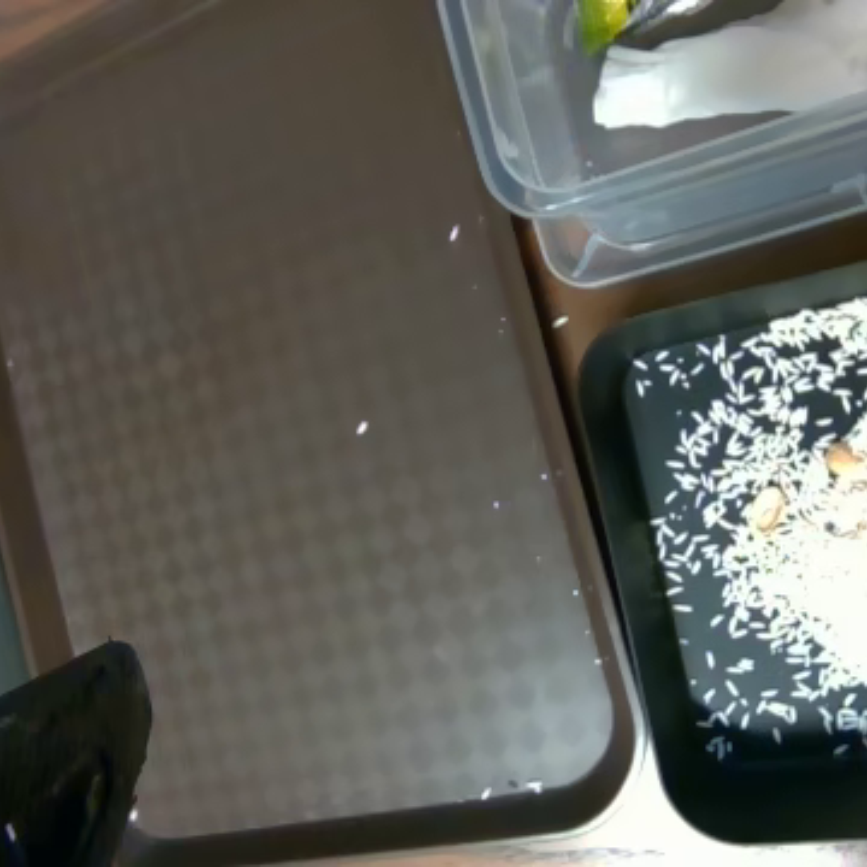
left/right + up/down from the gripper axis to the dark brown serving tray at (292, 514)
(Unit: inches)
4.2 in left, 4.4 in down
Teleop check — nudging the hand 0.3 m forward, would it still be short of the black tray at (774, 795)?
no
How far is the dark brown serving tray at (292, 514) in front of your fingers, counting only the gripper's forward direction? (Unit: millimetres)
236 mm
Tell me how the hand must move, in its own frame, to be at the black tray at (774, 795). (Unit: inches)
3.7 in right, 6.9 in down, 5.5 in forward
